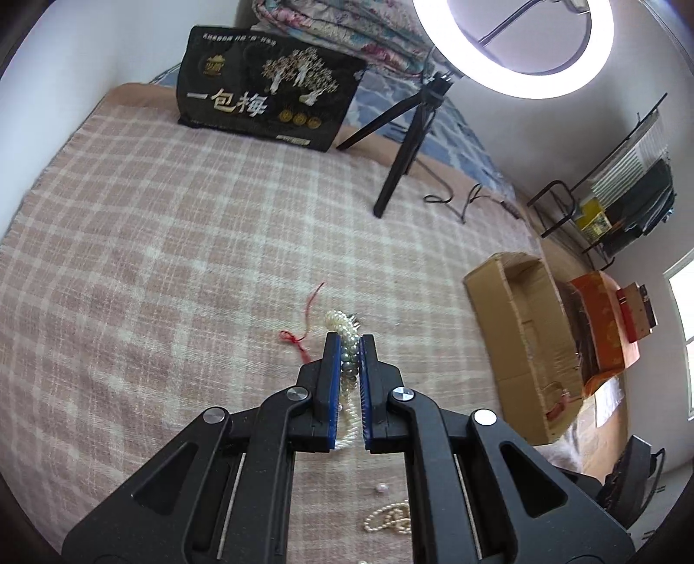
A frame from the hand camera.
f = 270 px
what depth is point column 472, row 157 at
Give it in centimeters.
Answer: Approximately 69 cm.
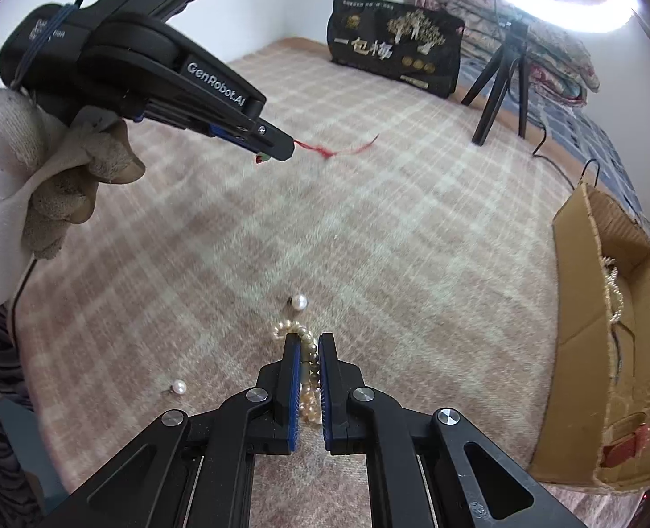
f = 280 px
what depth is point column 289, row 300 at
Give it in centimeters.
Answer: Approximately 16 cm.
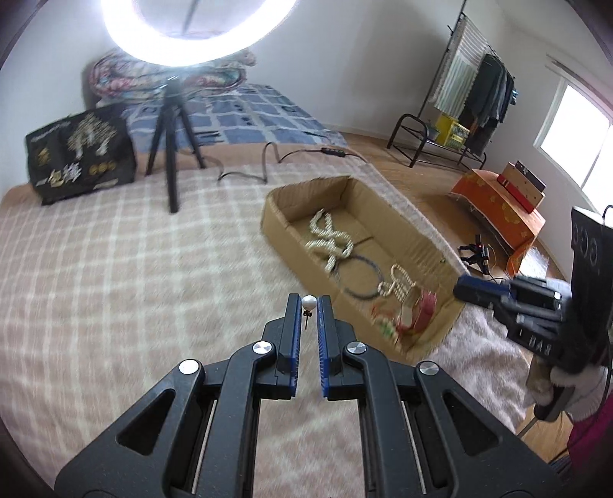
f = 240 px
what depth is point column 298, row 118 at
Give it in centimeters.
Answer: Approximately 83 cm.
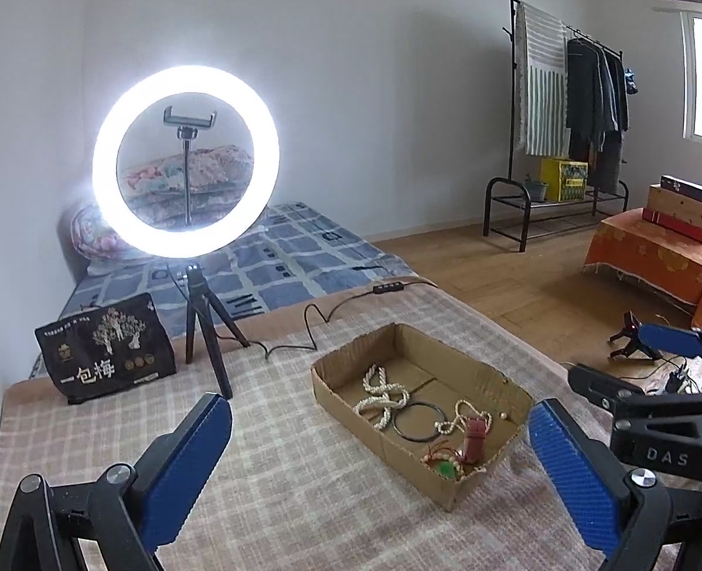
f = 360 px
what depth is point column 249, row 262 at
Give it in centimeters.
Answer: Approximately 105 cm.
